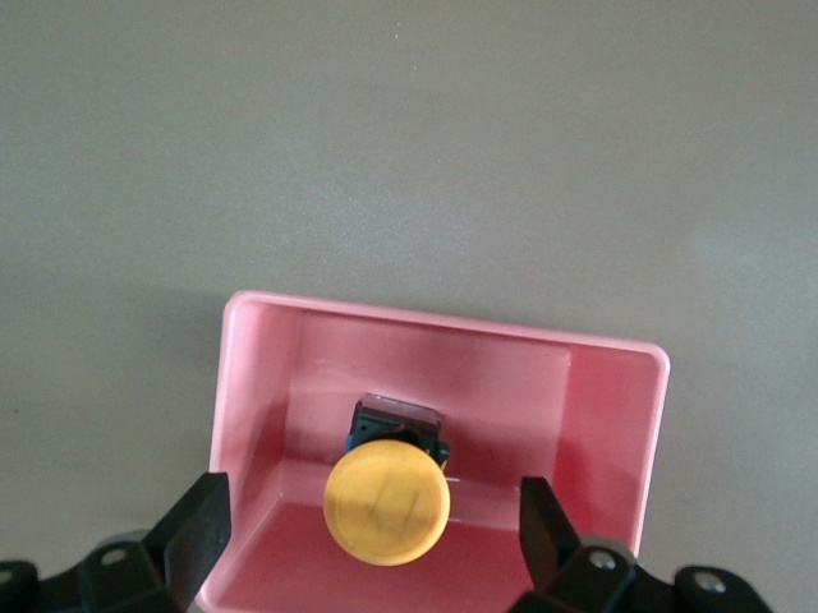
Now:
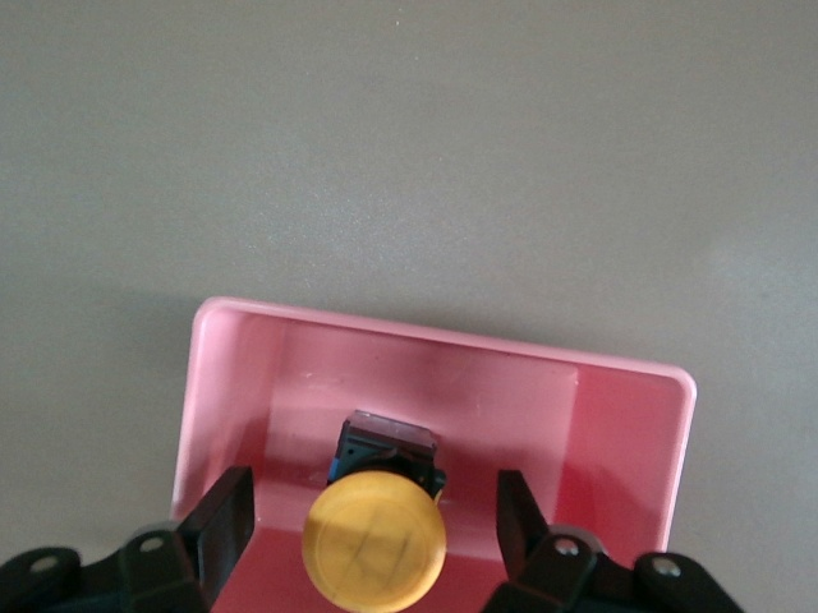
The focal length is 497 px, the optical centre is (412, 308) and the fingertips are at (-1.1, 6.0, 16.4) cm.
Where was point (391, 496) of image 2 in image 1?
[400, 461]
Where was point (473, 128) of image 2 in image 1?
[469, 131]
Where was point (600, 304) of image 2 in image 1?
[589, 291]
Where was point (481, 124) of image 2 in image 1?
[476, 127]
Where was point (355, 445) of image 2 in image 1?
[367, 422]
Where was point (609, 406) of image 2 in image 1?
[595, 383]
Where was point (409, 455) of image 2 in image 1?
[416, 430]
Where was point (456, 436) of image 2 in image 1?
[460, 416]
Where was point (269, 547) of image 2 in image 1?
[291, 519]
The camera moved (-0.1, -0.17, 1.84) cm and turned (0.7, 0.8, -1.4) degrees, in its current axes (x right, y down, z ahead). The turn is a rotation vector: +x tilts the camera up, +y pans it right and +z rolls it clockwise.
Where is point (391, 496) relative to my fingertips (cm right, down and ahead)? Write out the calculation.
Same point in image 1: (400, 461)
Lens distortion: small
Without the rotation = (400, 461) rotated by (-0.7, -0.8, 1.4) degrees = (389, 467)
Parallax in y = 467 - 496 = -29 px
Pixels from centre = 467 - 308 = 159 px
Depth = (focal length * move down - pixels from centre * move ahead) / parallax = (497 * (-0.17) - 159 * 1.84) / (-29) = (-84.49 - 292.56) / (-29) = -377.05 / (-29) = 13.0 cm
Right of the camera = (x - centre x) * depth / focal length = (391 - 412) * 13.0 / 497 = -0.5 cm
Down from the camera = (y - centre y) * depth / focal length = (496 - 308) * 13.0 / 497 = 4.9 cm
From the fingertips = (right, down, depth) - fingertips = (-0.5, 4.9, 13.0) - (-1.1, 6.0, 16.4) = (0.6, -1.1, -3.4) cm
Between the fingers? maybe
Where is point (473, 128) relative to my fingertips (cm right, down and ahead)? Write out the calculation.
Same point in image 1: (469, 131)
Lens distortion: small
Without the rotation = (469, 131) rotated by (-0.7, -0.8, 1.4) degrees = (466, 139)
Parallax in y = 139 - 128 = 11 px
Pixels from centre = 139 - 308 = -169 px
Depth = (focal length * move down - pixels from centre * move ahead) / parallax = (497 * (-0.17) - (-169) * 1.84) / 11 = (-84.49 - (-310.96)) / 11 = 226.47 / 11 = 20.6 cm
Right of the camera = (x - centre x) * depth / focal length = (473 - 412) * 20.6 / 497 = 2.5 cm
Down from the camera = (y - centre y) * depth / focal length = (128 - 308) * 20.6 / 497 = -7.5 cm
From the fingertips = (right, down, depth) - fingertips = (2.5, -7.5, 20.6) - (-1.1, 6.0, 16.4) = (3.6, -13.5, 4.2) cm
Between the fingers? no
